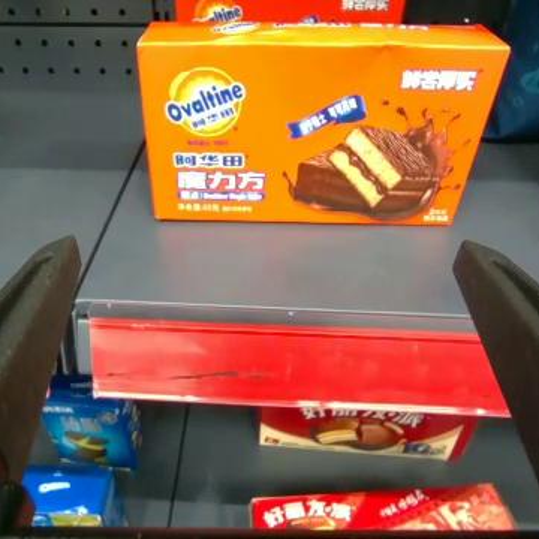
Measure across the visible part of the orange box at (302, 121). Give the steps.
Real span ≈ 18.3 cm
Edge pixels: (144, 119), (484, 125)
Apparent span = √((484 - 144)² + (125 - 119)²) = 340 px
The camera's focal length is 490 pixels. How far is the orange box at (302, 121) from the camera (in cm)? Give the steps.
Depth = focal length · real span / apparent span = 490 · 18.3 / 340 = 26.4 cm
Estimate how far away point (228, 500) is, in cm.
60.0
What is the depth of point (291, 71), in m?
0.243
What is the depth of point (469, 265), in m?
0.116
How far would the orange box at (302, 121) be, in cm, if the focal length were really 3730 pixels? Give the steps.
Depth = focal length · real span / apparent span = 3730 · 18.3 / 340 = 200.8 cm
